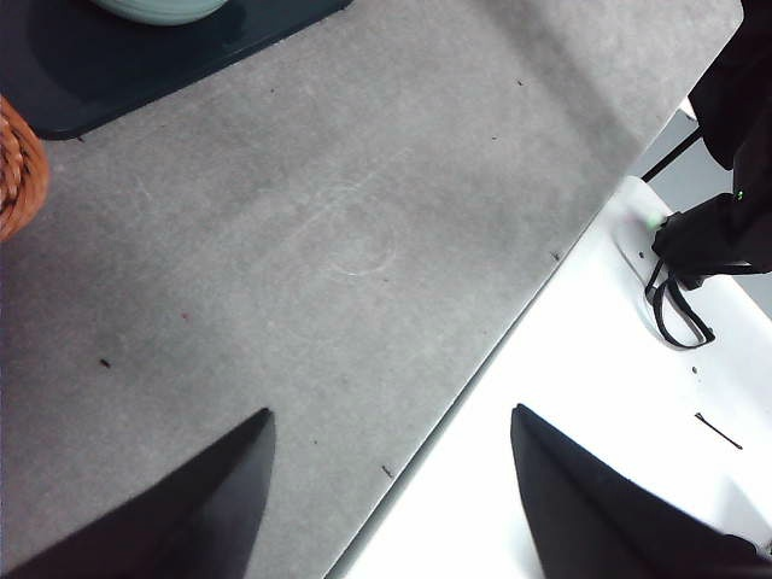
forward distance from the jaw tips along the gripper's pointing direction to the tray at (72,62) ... 22.0 centimeters
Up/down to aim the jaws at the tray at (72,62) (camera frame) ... up
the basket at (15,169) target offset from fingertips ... left: 15.1 centimeters, up: 4.0 centimeters, forward: 11.5 centimeters
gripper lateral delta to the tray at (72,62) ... left: 17.7 centimeters
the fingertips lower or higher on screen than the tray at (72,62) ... lower
